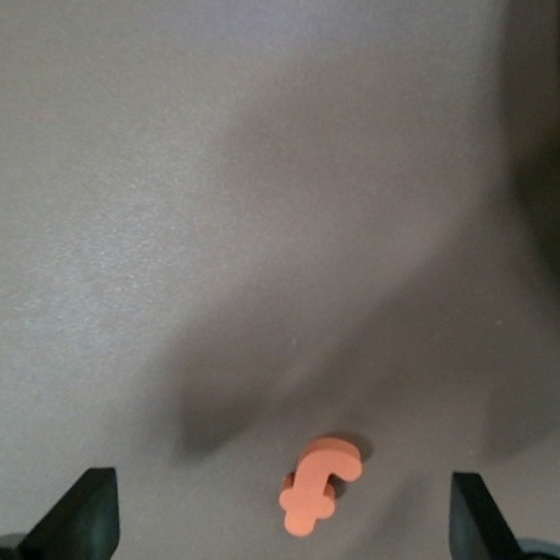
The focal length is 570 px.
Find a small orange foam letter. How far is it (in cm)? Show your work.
Position in the image: (308, 496)
Edge pixels: (284, 527), (348, 442)
Size in the image = sqrt((348 - 284)**2 + (527 - 442)**2) = 106 px
Actual size ~ 3.2 cm
Distance from the camera = focal length * actual size / size in the image = 570 * 3.2 / 106 = 17.2 cm
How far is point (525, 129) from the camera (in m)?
0.15
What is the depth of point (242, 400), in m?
0.17
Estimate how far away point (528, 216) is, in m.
0.16
